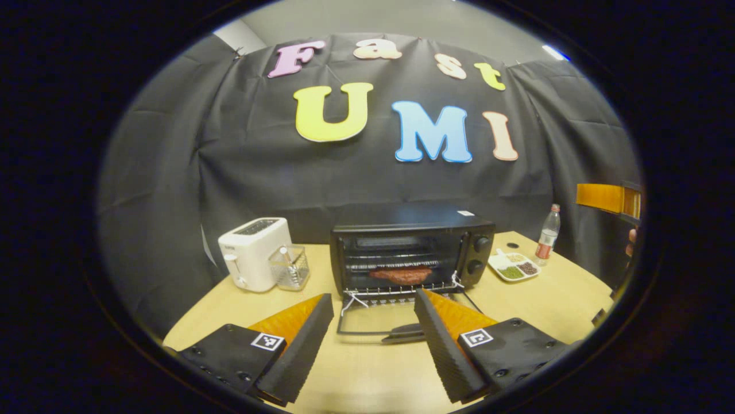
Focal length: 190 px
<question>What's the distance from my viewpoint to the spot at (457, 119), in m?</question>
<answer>0.664</answer>
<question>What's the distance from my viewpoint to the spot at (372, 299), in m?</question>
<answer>0.372</answer>
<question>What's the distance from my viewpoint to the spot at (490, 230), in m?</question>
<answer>0.333</answer>
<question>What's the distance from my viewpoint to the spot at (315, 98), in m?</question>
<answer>0.632</answer>
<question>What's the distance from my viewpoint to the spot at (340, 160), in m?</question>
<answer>0.665</answer>
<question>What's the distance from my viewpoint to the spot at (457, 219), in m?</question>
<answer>0.373</answer>
